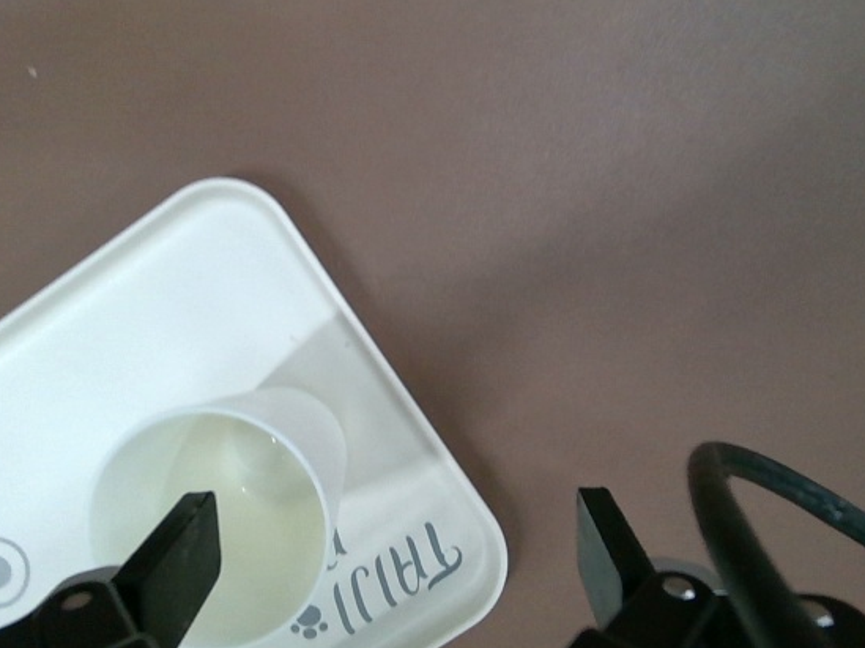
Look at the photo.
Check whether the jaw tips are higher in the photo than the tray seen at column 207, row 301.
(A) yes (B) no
B
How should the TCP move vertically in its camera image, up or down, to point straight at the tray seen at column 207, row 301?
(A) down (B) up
B
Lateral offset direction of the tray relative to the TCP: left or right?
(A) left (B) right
A
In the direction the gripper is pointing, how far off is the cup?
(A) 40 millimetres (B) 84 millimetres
B
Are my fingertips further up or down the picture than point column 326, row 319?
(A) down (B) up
A
